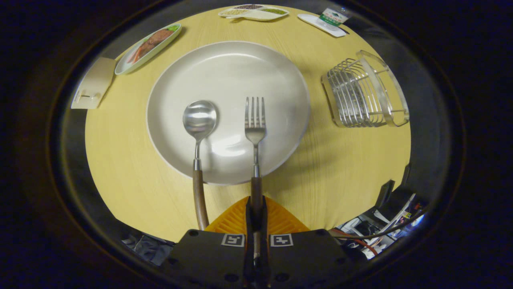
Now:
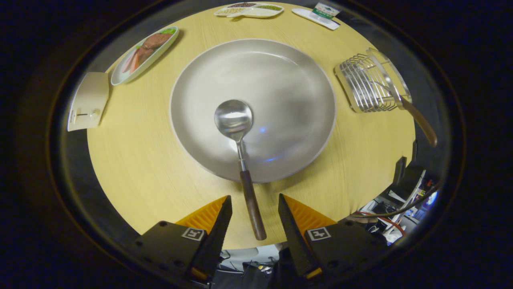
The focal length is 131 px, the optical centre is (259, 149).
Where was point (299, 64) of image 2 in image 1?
[279, 68]
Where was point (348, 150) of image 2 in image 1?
[322, 164]
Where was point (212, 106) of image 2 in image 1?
[184, 104]
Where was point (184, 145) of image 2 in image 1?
[153, 138]
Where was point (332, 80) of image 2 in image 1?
[317, 88]
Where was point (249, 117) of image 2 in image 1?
[213, 119]
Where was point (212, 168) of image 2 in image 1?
[172, 164]
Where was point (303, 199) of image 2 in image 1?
hidden
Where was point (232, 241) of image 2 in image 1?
hidden
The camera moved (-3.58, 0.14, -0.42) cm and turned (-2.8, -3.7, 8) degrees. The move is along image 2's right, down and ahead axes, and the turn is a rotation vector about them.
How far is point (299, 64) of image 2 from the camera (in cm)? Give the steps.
Same point in image 1: (279, 68)
Lens distortion: too large to triangulate
Estimated depth: about 13.6 cm
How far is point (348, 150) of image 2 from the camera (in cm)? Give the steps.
Same point in image 1: (322, 164)
Lens distortion: too large to triangulate
Estimated depth: about 17.9 cm
